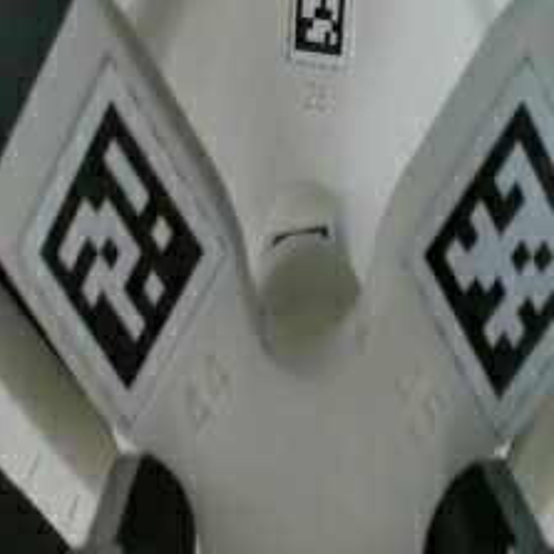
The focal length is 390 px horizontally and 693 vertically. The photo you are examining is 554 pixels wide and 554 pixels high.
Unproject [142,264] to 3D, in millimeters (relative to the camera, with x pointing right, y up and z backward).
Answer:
(-21, 1, -63)

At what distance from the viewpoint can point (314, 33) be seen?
0.16 metres

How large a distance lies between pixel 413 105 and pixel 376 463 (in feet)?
0.38

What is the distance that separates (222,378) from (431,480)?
3.9 cm

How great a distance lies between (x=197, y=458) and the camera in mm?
71

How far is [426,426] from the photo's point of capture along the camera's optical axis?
0.07 m

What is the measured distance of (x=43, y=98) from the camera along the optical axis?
0.190 ft

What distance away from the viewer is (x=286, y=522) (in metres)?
0.07

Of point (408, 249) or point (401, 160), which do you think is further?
point (401, 160)

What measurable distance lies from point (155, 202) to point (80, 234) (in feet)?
0.04

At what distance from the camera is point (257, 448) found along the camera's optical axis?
7.0 cm

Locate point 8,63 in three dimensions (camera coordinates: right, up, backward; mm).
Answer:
(-121, 54, -178)

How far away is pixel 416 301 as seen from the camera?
0.06 m

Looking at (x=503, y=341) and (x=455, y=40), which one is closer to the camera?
(x=503, y=341)

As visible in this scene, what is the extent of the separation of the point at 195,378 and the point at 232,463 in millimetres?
11

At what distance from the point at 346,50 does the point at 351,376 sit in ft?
0.37

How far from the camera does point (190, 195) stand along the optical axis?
0.06 meters

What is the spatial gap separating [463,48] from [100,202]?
0.483 ft

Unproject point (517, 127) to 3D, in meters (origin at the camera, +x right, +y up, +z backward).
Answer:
(0.036, 0.012, -0.058)

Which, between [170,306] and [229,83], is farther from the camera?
[229,83]

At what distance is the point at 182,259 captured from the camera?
2.48 inches
